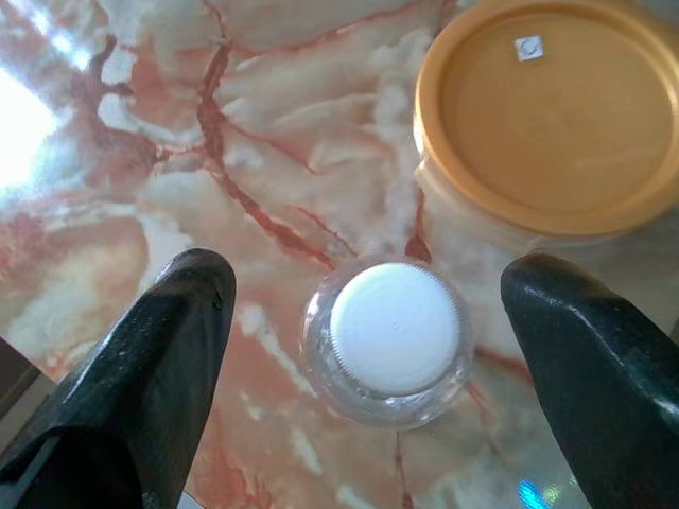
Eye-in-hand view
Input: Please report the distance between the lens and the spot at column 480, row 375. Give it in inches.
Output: 8.0 inches
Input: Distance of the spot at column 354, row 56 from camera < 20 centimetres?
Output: no
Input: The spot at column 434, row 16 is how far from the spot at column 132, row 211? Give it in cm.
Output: 21.3 centimetres
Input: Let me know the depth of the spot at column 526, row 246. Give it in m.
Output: 0.165 metres
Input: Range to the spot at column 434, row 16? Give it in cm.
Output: 26.2 centimetres
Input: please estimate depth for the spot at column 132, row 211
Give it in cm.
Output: 24.3 centimetres
